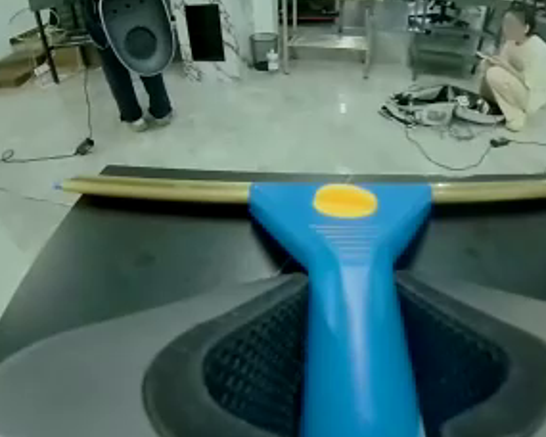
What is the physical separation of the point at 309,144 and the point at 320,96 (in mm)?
538

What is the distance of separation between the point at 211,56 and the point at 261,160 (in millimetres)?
1086

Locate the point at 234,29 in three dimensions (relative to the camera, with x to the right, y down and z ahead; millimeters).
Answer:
(-333, -1291, 1775)

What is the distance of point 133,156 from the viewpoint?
1.604 m

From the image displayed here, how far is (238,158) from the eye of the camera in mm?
1498

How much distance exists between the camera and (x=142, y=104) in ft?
6.488

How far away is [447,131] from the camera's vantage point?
139.7 cm

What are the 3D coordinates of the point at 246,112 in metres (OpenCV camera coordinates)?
(-0.189, -0.661, 1.771)

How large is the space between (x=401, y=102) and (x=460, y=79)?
897mm

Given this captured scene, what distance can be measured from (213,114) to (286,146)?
60.5 centimetres

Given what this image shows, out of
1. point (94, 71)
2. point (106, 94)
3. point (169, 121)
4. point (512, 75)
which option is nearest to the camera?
point (512, 75)

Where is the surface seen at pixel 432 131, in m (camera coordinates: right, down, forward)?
(0.904, -0.476, 1.423)

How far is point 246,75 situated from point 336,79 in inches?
28.54

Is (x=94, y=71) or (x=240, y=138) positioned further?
(x=94, y=71)

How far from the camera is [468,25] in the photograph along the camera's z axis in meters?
1.799

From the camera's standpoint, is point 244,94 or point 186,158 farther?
point 244,94

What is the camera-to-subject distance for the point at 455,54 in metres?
1.843

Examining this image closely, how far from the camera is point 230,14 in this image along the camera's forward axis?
1681mm

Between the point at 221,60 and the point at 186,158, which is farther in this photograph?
the point at 221,60

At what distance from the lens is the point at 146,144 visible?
1.658 meters

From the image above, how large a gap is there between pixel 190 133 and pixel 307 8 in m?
1.576

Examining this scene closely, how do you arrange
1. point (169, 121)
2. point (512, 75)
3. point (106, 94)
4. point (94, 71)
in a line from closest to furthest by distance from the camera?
point (512, 75) → point (169, 121) → point (106, 94) → point (94, 71)

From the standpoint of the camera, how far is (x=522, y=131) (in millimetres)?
1313
